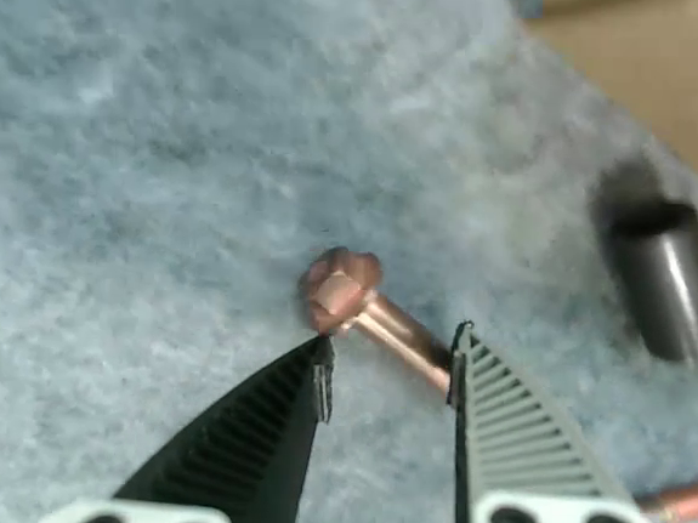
Q1. The surface at 668,410 further away than the copper bolt at 346,290? Write 1 for yes and 0 for no.
A1. 1

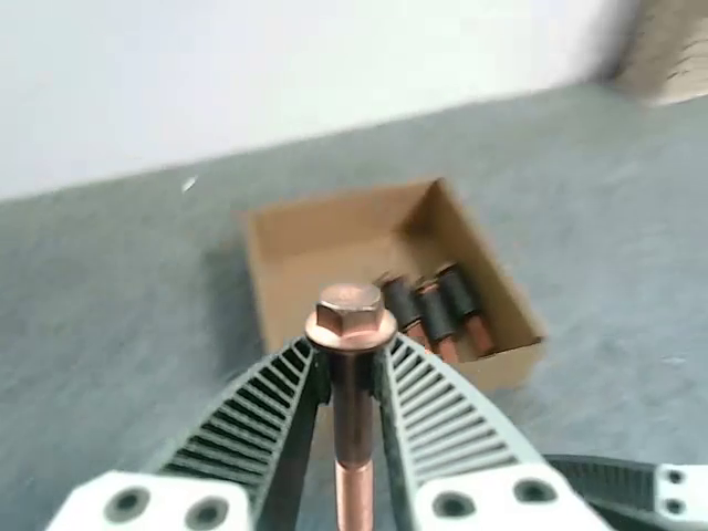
Q2. The surface at 135,164 further away than the copper-coloured hex-head flange bolt at 351,323? Write 1 for yes and 0 for no.
A2. 1

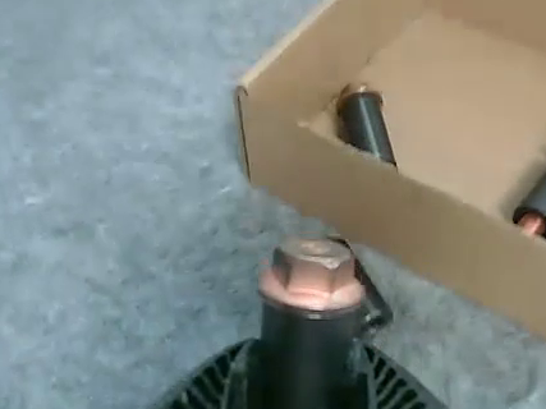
Q3. The cardboard box at 448,246 further away than the black sleeve at 296,385? Write 1 for yes and 0 for no.
A3. 1

